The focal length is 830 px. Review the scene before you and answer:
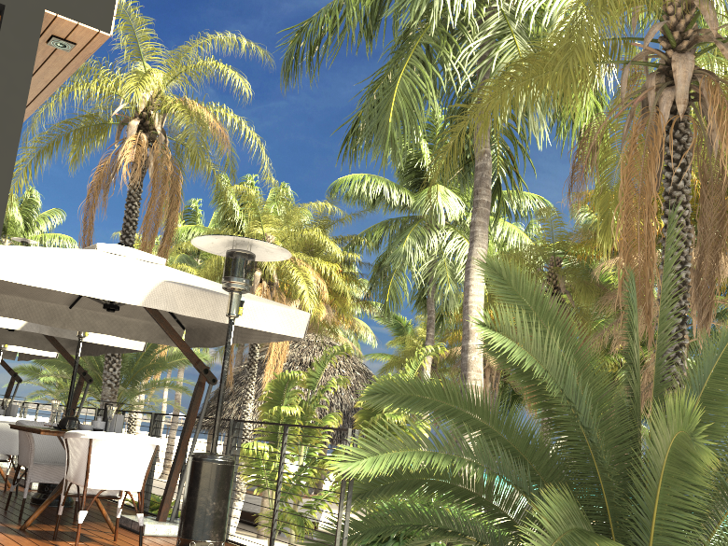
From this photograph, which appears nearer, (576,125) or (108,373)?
(576,125)

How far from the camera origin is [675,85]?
896 centimetres

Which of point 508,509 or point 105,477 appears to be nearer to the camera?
point 105,477

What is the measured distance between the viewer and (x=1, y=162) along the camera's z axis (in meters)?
4.24

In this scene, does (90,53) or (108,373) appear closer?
(90,53)

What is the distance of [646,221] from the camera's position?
8304 millimetres

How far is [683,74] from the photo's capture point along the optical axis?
892cm

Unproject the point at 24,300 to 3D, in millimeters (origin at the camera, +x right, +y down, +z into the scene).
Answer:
(-3121, 250, 7557)

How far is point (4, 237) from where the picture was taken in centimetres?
4892

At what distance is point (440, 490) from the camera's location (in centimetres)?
721

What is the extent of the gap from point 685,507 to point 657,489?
0.20m

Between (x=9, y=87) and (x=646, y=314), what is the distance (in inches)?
244

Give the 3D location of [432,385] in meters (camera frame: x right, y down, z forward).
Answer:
(0.58, 0.96, 7.05)

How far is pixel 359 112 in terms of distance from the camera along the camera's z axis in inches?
637

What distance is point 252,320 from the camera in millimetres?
6234

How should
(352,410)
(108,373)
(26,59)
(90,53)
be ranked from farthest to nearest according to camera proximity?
(352,410)
(108,373)
(90,53)
(26,59)

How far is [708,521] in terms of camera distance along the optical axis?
603 centimetres

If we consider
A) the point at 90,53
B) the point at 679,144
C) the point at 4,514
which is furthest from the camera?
the point at 679,144

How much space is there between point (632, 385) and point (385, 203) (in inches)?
1027

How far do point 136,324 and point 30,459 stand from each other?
1843mm

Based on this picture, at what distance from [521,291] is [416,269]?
27011 mm

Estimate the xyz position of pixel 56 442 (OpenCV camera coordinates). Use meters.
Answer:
(-2.75, 1.52, 7.33)

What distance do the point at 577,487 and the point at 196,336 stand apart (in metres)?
3.88
